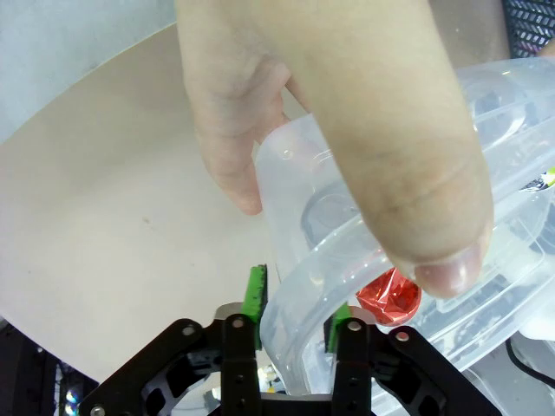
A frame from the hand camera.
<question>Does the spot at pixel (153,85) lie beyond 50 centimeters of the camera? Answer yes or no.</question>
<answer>No</answer>
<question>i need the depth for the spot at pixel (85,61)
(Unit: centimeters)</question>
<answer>Approx. 23 centimeters</answer>
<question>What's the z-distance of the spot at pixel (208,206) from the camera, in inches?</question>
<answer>Approx. 14 inches</answer>
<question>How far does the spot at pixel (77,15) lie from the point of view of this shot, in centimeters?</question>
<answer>Approx. 20 centimeters</answer>
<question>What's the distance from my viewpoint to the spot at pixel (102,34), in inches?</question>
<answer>Approx. 9 inches</answer>
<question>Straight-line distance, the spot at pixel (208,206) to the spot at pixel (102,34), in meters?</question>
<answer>Approx. 0.22 meters</answer>
